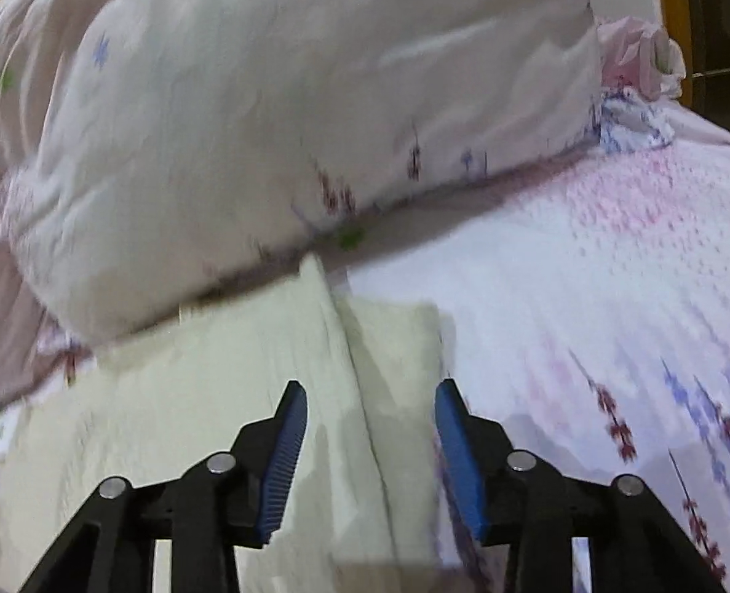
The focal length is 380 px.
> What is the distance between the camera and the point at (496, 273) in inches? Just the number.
8.3
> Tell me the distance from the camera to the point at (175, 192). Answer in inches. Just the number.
7.7
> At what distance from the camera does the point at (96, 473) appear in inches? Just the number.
8.3
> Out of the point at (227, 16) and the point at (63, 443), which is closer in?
point at (227, 16)
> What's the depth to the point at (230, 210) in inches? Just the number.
8.4
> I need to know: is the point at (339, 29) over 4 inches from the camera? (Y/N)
Y
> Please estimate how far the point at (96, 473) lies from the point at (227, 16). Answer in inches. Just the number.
12.3
